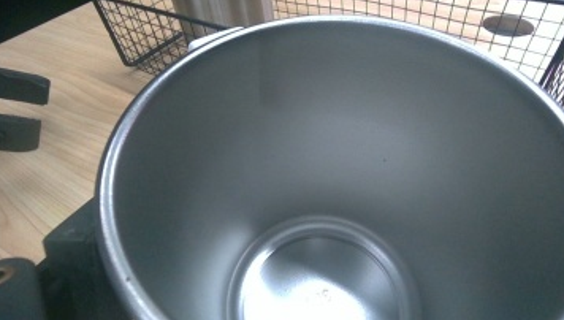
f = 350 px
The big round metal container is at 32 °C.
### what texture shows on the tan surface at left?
wood grain

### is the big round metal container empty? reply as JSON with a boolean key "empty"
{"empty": true}

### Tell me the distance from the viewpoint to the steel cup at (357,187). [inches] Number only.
5.2

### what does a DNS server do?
It translates domain names into IP addresses.

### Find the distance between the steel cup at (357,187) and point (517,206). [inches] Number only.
2.3

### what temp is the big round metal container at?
It's at 32 °C.

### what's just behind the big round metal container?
a black wire mesh basket

